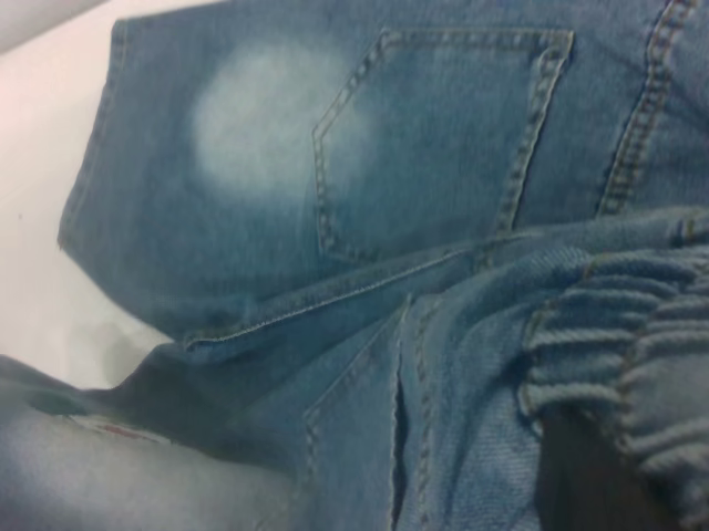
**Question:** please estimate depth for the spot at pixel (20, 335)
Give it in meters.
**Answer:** 0.595 meters.

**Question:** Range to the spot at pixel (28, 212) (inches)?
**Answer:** 24.4 inches.

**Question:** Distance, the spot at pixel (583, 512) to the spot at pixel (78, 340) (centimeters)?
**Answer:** 51.1 centimeters.

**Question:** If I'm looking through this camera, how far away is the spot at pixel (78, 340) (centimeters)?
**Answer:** 53.7 centimeters.

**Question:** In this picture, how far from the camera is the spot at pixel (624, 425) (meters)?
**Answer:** 0.111 meters.

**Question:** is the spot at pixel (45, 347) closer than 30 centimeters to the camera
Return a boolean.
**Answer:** False

